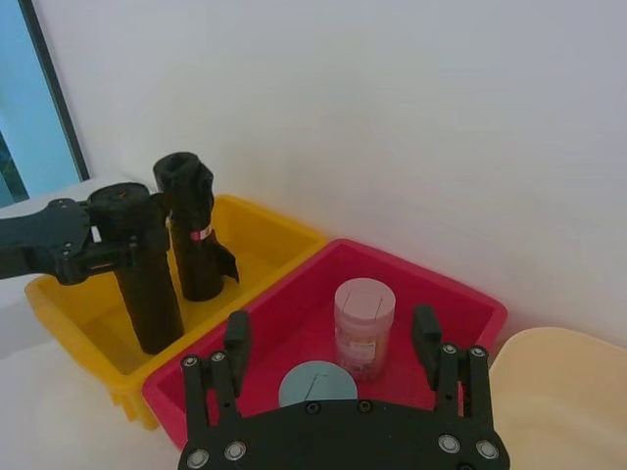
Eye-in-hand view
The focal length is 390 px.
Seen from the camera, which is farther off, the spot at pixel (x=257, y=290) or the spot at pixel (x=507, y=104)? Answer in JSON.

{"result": "spot at pixel (x=257, y=290)"}

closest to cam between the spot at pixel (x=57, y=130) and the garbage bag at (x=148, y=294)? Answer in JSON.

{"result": "garbage bag at (x=148, y=294)"}

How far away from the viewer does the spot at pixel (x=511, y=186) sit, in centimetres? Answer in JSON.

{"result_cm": 29.4}

